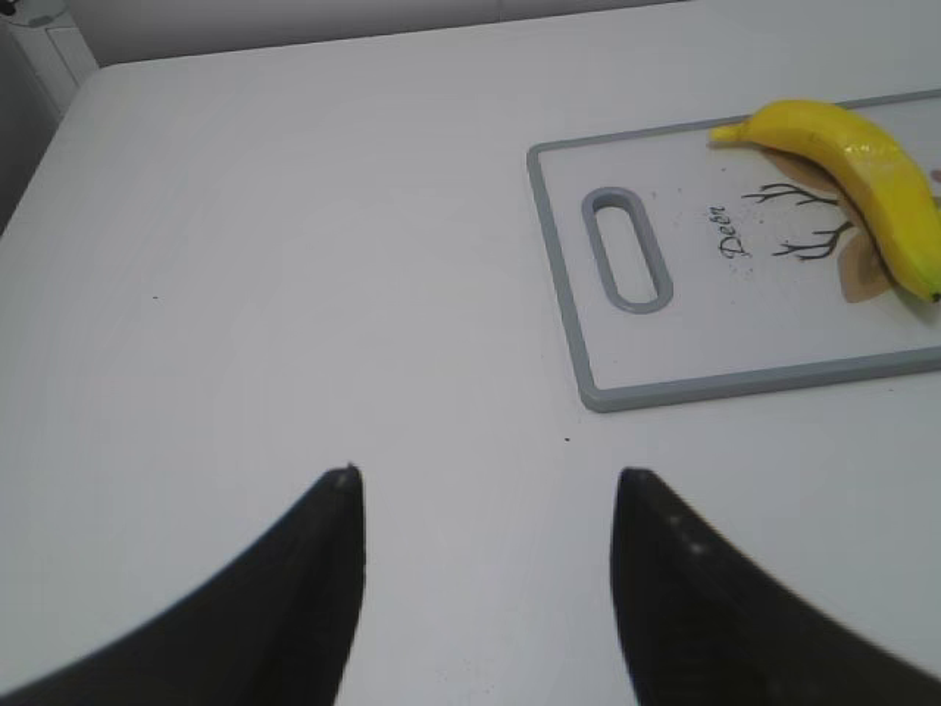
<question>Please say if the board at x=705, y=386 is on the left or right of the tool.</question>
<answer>Right.</answer>
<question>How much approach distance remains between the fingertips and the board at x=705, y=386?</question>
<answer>25.1 cm.</answer>
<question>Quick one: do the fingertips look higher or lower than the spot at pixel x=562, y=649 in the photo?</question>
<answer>Higher.</answer>
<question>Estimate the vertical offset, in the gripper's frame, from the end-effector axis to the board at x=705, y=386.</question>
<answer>8.9 cm down.</answer>
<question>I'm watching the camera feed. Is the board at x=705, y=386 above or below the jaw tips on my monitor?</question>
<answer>Above.</answer>
